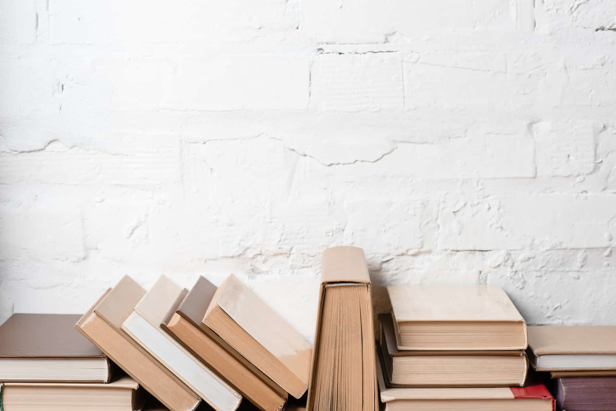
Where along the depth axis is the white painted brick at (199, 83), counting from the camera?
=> 79.3 centimeters
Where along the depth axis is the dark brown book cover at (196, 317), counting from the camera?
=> 67.4 centimeters
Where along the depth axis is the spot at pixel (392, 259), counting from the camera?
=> 80.8 centimeters
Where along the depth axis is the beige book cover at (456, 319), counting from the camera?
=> 69.4 centimeters
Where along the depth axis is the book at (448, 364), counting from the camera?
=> 69.4 centimeters
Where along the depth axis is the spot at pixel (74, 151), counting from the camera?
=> 80.2 centimeters
